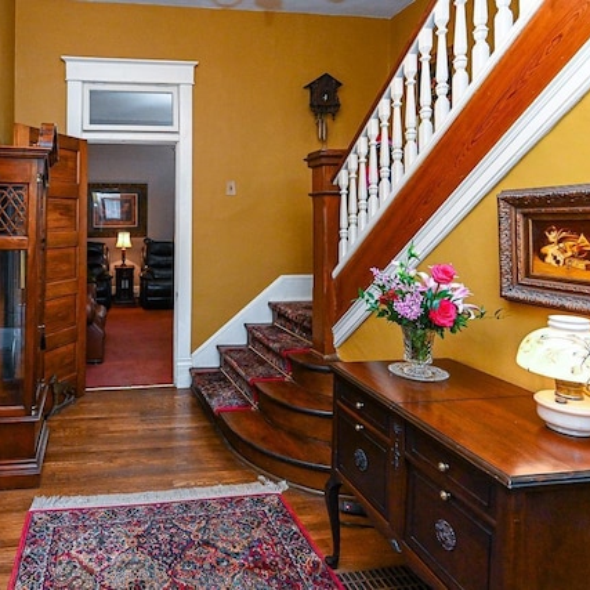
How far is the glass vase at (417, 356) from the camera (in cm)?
235.7
